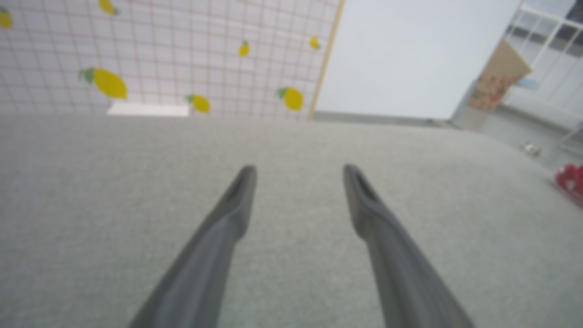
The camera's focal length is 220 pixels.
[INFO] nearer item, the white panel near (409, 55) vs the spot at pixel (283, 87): spot at pixel (283, 87)
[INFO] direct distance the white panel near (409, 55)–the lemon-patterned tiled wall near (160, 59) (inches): 39.8
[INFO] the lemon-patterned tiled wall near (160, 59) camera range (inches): 23.5
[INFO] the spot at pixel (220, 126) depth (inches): 11.1
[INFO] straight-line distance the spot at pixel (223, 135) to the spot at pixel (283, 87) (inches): 20.8
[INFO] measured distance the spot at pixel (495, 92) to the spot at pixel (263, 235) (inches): 107.2
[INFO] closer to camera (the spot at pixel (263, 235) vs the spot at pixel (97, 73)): spot at pixel (263, 235)
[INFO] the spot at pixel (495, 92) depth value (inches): 78.0
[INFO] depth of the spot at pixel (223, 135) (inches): 10.3
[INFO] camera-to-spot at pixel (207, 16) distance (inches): 22.4
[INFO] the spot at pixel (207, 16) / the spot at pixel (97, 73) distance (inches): 12.9
